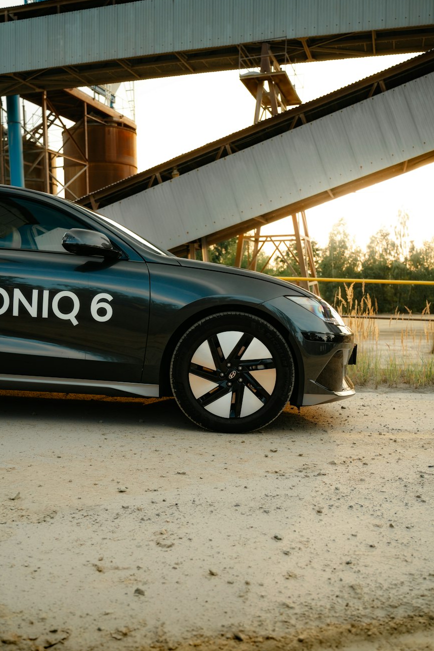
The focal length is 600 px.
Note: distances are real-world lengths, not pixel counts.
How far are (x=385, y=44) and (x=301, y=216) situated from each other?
5542mm

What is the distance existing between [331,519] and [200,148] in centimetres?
1313

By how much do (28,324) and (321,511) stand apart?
7.66ft

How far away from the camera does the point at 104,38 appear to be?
60.8ft

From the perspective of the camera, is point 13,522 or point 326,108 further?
point 326,108

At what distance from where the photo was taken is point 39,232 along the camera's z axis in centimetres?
417

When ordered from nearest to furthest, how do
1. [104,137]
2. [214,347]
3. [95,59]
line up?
[214,347]
[95,59]
[104,137]

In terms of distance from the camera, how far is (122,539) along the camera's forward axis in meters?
2.21

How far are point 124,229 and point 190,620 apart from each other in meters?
3.15

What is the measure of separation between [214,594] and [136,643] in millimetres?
338

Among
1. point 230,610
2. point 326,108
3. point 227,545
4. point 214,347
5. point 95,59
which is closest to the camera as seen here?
point 230,610

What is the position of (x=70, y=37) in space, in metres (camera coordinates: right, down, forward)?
(-4.56, -8.93, 18.88)

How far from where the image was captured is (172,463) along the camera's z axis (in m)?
3.26

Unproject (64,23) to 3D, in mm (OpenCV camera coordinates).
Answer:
(-4753, -9389, 18896)

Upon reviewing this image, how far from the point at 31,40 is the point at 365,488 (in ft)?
66.5

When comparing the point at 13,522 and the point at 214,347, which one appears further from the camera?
the point at 214,347

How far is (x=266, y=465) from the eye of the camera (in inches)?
128

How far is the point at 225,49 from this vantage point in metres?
18.0

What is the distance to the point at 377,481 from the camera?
301 centimetres

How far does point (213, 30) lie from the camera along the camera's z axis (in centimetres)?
1759

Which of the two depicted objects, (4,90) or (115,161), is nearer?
(4,90)

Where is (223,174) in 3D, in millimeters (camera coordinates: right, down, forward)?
(158, -3572, 14388)

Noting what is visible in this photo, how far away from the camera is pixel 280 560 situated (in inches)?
81.7
